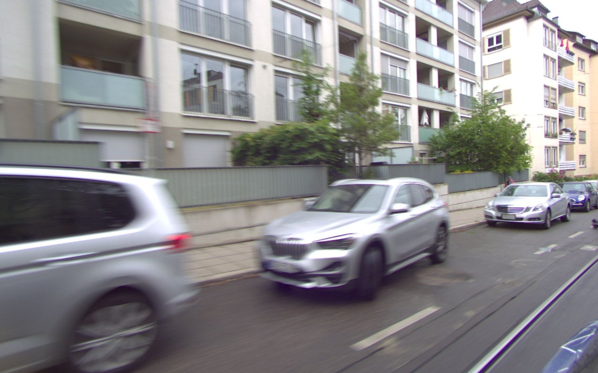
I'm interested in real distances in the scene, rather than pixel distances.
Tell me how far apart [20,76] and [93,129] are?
2100mm

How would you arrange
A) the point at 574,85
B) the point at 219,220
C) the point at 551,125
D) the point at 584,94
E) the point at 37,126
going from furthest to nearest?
the point at 584,94 → the point at 574,85 → the point at 551,125 → the point at 37,126 → the point at 219,220

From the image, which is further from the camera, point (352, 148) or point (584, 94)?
point (584, 94)

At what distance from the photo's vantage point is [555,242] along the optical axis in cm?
817

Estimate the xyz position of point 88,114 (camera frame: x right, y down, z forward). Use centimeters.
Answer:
(-620, -206, 996)

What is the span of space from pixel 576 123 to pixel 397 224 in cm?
4654

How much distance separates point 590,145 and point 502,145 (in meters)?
32.7

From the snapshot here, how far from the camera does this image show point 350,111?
11.5 m

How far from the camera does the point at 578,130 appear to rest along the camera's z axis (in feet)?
117

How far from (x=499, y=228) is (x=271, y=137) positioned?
7.76 meters

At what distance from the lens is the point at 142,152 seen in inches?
440

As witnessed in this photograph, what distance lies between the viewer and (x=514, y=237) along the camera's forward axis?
917 cm

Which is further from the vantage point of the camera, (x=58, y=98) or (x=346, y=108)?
(x=346, y=108)

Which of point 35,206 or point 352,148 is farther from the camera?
point 352,148

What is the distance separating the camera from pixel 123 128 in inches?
420

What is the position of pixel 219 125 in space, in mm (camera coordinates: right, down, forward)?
(-2960, -2169, 12498)

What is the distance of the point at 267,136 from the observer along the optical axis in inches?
427

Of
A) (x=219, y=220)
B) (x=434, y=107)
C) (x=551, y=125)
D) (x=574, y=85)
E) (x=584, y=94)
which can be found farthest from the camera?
(x=584, y=94)

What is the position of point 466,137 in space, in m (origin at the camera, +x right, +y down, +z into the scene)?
(10.09, -2.83, 20.26)

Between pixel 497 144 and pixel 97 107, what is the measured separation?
19.0m

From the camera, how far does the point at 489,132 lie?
2008 centimetres

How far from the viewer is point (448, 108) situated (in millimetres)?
24193

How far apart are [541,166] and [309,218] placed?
114 feet
